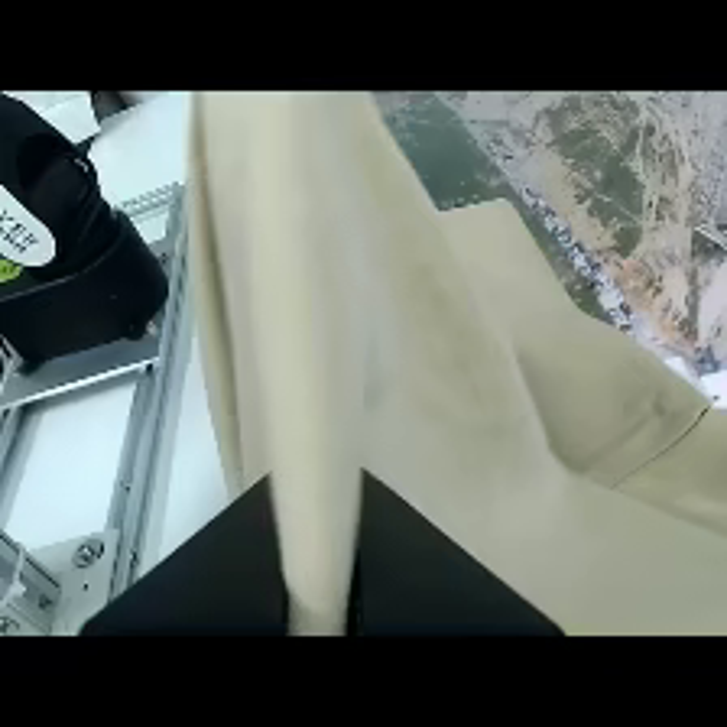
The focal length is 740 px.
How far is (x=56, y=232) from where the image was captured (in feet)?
1.876

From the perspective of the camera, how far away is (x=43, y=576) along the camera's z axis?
0.466m

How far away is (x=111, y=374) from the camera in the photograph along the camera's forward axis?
2.095 feet

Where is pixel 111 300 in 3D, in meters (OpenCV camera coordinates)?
(-0.173, -0.087, 0.634)

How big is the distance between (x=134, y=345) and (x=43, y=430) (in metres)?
0.105

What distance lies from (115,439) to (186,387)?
0.226 feet

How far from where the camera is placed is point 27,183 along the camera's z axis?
547 mm

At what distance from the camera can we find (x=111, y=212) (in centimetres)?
62.8

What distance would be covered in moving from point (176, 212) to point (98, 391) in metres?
0.269

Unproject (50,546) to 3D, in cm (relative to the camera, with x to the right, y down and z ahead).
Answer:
(-18.2, 10.0, 51.1)

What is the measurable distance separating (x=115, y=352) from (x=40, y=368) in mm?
81

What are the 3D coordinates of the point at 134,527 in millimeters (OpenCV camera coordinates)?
(-121, 84, 500)

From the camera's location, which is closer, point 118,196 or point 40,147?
point 40,147

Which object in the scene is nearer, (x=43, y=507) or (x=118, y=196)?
(x=43, y=507)

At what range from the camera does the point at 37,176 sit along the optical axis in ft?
1.812

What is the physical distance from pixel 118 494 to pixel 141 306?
19.5 centimetres

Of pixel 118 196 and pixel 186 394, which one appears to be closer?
pixel 186 394

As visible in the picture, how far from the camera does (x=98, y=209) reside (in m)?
0.600

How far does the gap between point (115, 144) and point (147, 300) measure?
19.09 inches

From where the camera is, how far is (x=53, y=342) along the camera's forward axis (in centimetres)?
66.5

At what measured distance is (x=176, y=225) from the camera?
2.605 ft
